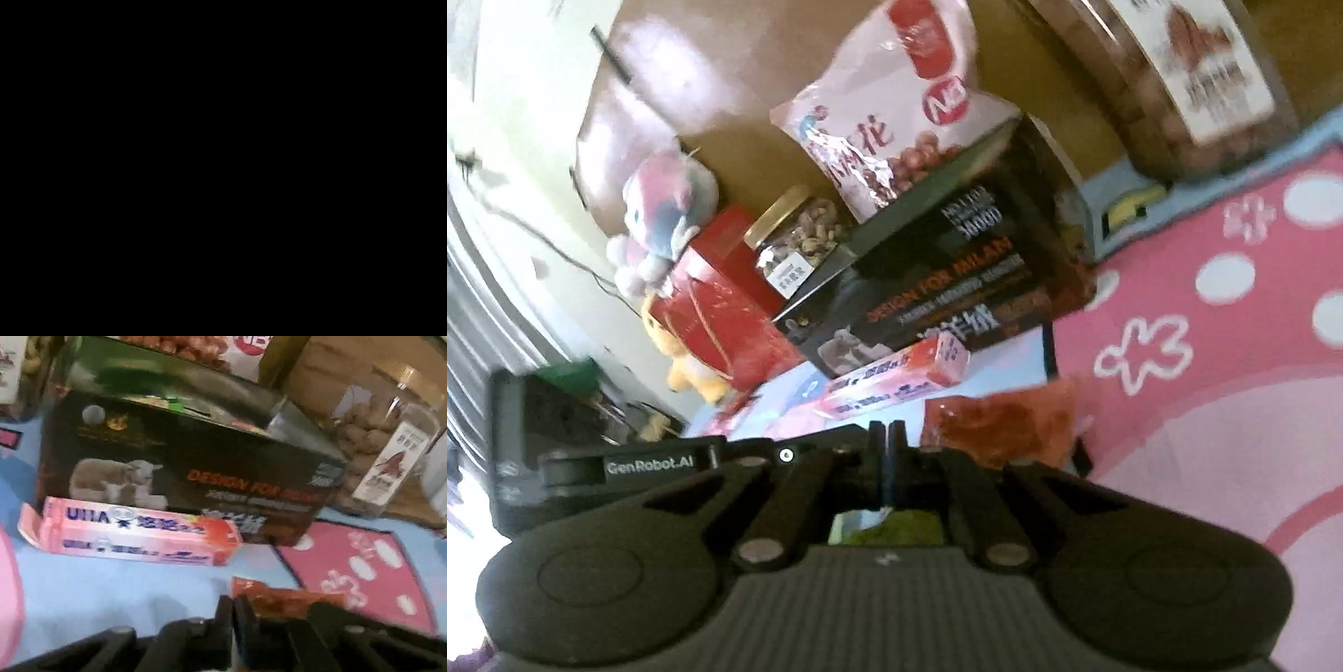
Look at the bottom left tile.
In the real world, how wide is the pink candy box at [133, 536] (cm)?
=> about 2.9 centimetres
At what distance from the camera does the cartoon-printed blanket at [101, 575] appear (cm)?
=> about 17.2 centimetres
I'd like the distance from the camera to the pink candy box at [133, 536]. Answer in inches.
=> about 6.9 inches
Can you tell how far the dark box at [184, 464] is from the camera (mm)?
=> about 185 millimetres
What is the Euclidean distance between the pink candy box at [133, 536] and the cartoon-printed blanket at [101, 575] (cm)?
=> about 2.8 centimetres
